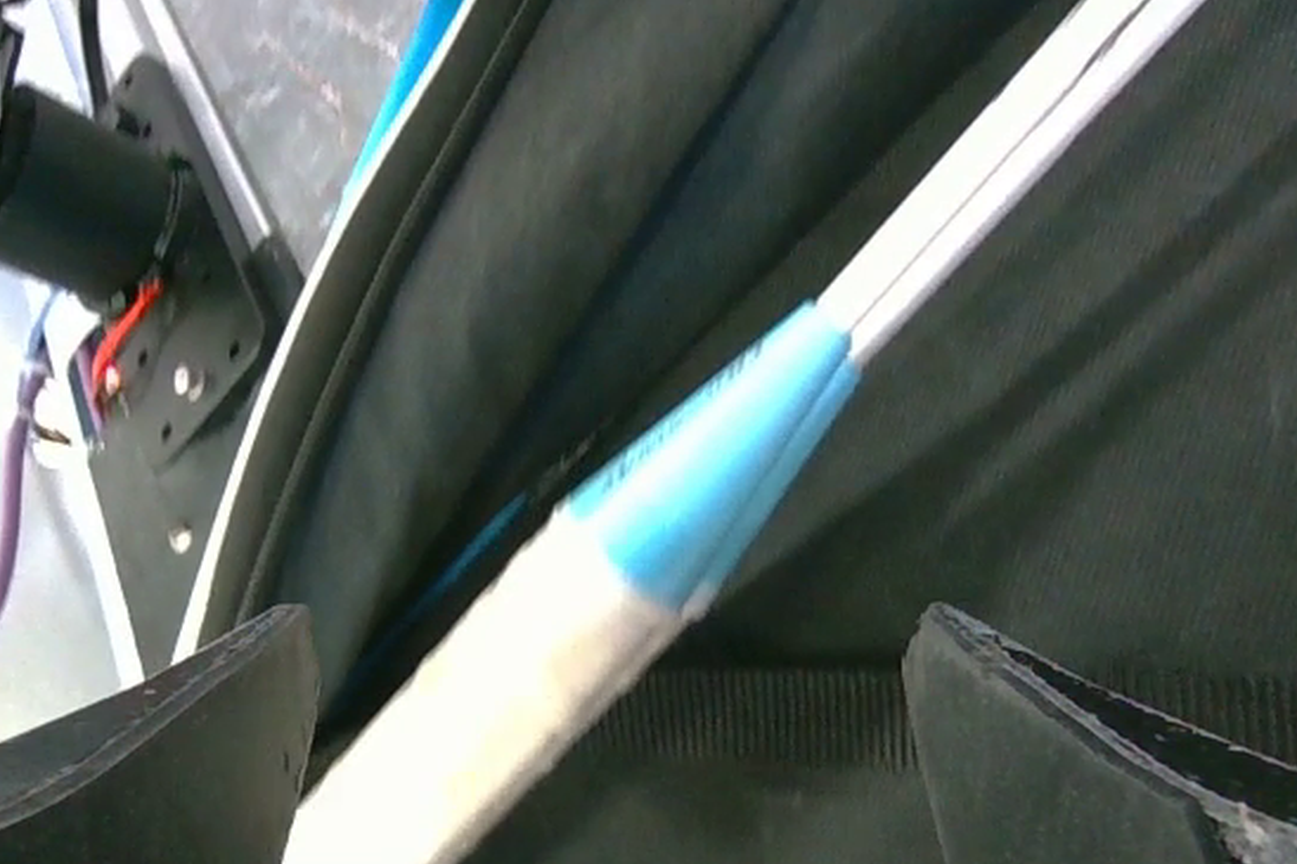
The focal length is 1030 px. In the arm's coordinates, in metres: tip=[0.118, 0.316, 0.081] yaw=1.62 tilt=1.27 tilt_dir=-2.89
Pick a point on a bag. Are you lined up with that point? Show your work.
Bag: pixel (1229, 436)
Spot straight below the gripper: (622, 628)
Offset right in the picture: about 0.081 m
Offset up in the picture: about 0.035 m
Picture right, in the arm's axes = (cos(yaw), sin(yaw)) = (cos(1.62), sin(1.62)) = (-0.049, 0.999)
Picture up, in the arm's axes = (-sin(yaw), cos(yaw)) = (-0.999, -0.049)
Move = offset right * picture right + offset up * picture up = 0.081 * (-0.049, 0.999) + 0.035 * (-0.999, -0.049) = (-0.039, 0.079) m
New position = tip + move = (0.118, 0.316) + (-0.039, 0.079) = (0.079, 0.395) m
Distance to move = sqrt((-0.039)^2 + 0.079^2) = 0.088 m
Lined up (within 0.02 m)? 0.088 >= 0.02, so no
